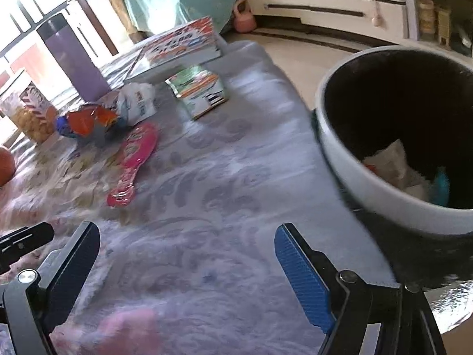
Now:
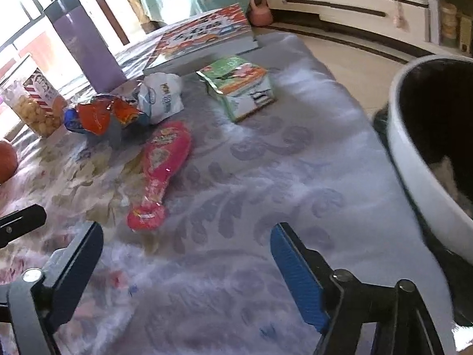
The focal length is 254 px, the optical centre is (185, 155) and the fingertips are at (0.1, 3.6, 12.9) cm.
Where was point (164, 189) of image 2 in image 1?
[134, 174]
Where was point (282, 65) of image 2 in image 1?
[237, 70]
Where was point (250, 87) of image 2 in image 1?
[204, 91]
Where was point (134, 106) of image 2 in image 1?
[114, 112]
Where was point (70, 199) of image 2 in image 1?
[62, 191]
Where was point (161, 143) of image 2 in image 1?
[133, 139]
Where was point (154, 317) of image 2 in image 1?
[124, 271]
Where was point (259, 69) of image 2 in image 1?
[211, 75]
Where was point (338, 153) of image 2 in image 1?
[269, 137]
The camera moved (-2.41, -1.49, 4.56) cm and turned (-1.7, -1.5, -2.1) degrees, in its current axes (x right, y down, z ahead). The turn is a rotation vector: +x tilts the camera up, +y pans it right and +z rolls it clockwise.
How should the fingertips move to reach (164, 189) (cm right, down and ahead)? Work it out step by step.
Same point in image 1: (134, 174)
Lens distortion: small
Without the rotation = (134, 174) rotated by (1.7, 1.5, 2.1) degrees = (140, 165)
Shift in x = 140 - 164 = -24 px
Pixels from centre = 140 - 185 = -45 px
Depth = (focal length × move right - pixels from centre × move ahead) / shift = (254 × (-2.41) - (-45) × 4.56) / (-24) = (-612.14 - (-205.2)) / (-24) = -406.94 / (-24) = 17.0 cm
Right of the camera = (x - centre x) × depth / focal length = (164 - 185) × 17.0 / 254 = -1.4 cm
Down from the camera = (y - centre y) × depth / focal length = (189 - 155) × 17.0 / 254 = 2.3 cm
From the fingertips = (right, down, depth) - fingertips = (-1.4, 2.3, 17.0) - (0.1, 3.6, 12.9) = (-1.5, -1.3, 4.1) cm
Is that point where the fingertips would close? no
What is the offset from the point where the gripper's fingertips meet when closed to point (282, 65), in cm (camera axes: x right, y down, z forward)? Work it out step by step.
Same point in image 1: (237, 70)
Lens distortion: too large to triangulate
Depth by eye ≈ 22.4 cm
Right of the camera ≈ 9.5 cm
Down from the camera ≈ -8.8 cm
From the fingertips = (right, down, depth) - fingertips = (9.5, -8.8, 22.4) - (0.1, 3.6, 12.9) = (9.4, -12.4, 9.5) cm
Is that point where the fingertips would close? no
